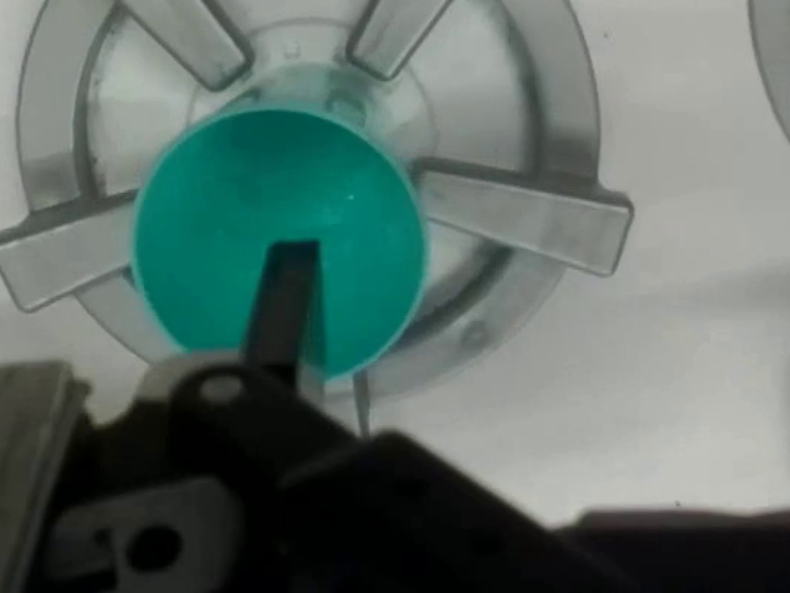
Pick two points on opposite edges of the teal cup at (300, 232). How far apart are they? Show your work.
Physical size ≈ 5.7 cm
Edges: (160, 323), (401, 168)
Size in the image = √((401 - 160)² + (323 - 168)²) = 287 px
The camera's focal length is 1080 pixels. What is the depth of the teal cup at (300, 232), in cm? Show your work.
Depth = focal length × physical size / size in the image = 1080 × 5.7 / 287 = 21.4 cm
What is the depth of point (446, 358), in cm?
26.5
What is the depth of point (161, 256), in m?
0.212
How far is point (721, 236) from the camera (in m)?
0.263
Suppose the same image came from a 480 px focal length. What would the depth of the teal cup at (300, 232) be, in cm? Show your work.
Depth = focal length × physical size / size in the image = 480 × 5.7 / 287 = 9.5 cm
